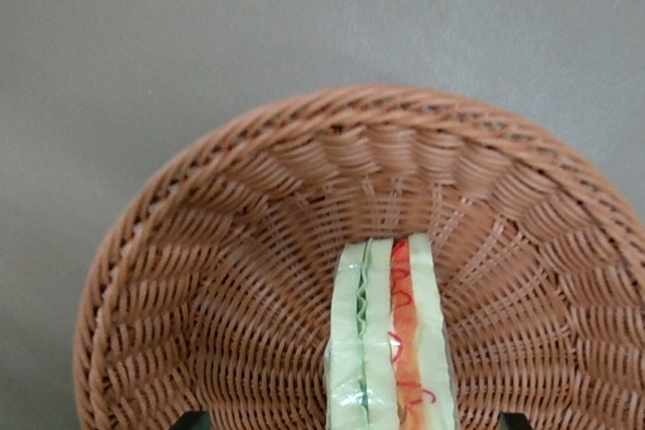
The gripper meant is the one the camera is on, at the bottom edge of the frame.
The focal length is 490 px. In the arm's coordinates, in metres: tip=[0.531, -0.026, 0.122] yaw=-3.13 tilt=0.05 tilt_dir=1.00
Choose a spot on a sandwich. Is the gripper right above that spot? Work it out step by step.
Sandwich: at (392, 396)
Where the gripper would land: (368, 367)
Gap right in the picture ≈ 0.011 m
Gap up in the picture ≈ -0.009 m
Picture right, in the arm's axes = (cos(yaw), sin(yaw)) = (cos(-3.13), sin(-3.13)) = (-1.000, -0.012)
Picture up, in the arm's axes = (-sin(yaw), cos(yaw)) = (0.012, -1.000)
Move = gap right × picture right + gap up × picture up = 0.011 × (-1.000, -0.012) + (-0.009) × (0.012, -1.000) = (-0.011, 0.009) m
Goal = tip + move = (0.531, -0.026) + (-0.011, 0.009) = (0.520, -0.017) m
Length of the move = √((-0.011)² + 0.009²) = 0.014 m
Lined up (within 0.02 m)? 0.014 < 0.02, so yes
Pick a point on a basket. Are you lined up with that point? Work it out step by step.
Basket: at (240, 206)
Where the gripper would land: (368, 367)
Gap right in the picture ≈ -0.067 m
Gap up in the picture ≈ 0.063 m
Picture right, in the arm's axes = (cos(yaw), sin(yaw)) = (cos(-3.13), sin(-3.13)) = (-1.000, -0.012)
Picture up, in the arm's axes = (-sin(yaw), cos(yaw)) = (0.012, -1.000)
Move = gap right × picture right + gap up × picture up = -0.067 × (-1.000, -0.012) + 0.063 × (0.012, -1.000) = (0.068, -0.062) m
Goal = tip + move = (0.531, -0.026) + (0.068, -0.062) = (0.599, -0.088) m
Length of the move = √(0.068² + (-0.062)²) = 0.092 m
Lined up (within 0.02 m)? 0.092 ≥ 0.02, so no
